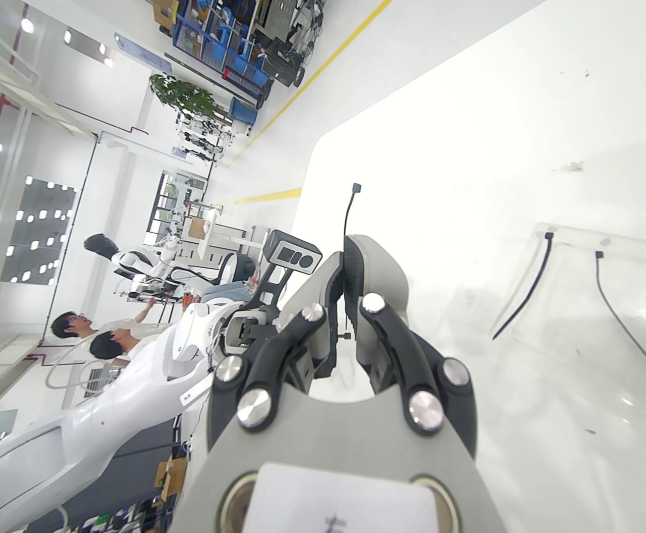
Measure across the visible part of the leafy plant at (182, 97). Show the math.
Physical span ≈ 58.2 cm
Edge pixels: (178, 110), (189, 82)
Span in pixels = √((189 - 178)² + (110 - 82)²) = 30 px
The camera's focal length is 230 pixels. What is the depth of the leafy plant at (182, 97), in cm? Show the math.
Depth = focal length · physical span / span in pixels = 230 · 58.2 / 30 = 446.2 cm
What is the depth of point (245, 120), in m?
4.672
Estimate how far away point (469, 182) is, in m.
0.244
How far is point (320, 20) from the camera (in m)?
2.900
